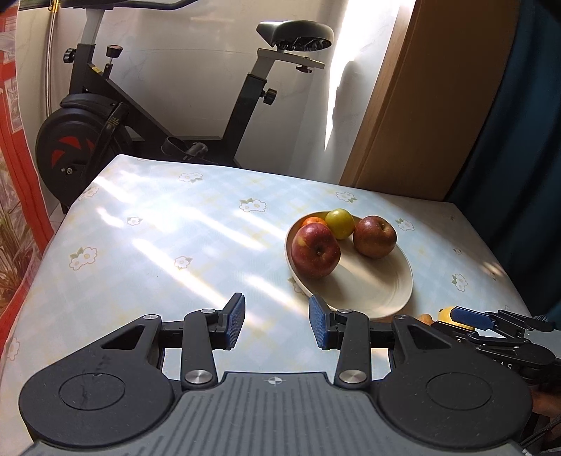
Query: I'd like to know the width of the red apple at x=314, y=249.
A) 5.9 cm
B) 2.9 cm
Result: A
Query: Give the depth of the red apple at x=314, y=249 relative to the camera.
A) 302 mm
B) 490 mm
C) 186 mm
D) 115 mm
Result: A
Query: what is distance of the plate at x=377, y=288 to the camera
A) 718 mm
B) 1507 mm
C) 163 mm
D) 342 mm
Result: D
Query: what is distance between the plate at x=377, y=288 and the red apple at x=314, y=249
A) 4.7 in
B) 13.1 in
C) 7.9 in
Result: A
